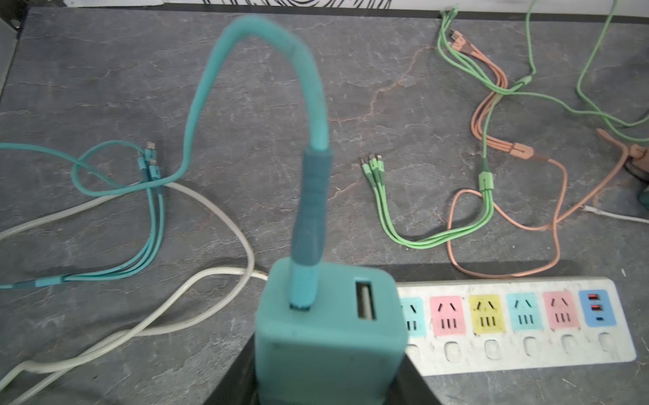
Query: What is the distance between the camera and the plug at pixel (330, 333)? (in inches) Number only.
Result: 2.3
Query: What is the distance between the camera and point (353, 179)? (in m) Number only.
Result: 0.288
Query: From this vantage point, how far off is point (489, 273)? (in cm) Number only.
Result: 27.2
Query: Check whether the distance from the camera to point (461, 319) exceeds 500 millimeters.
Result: no
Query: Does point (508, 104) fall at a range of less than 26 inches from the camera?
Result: yes
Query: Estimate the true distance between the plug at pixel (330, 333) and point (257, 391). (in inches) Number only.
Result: 1.1
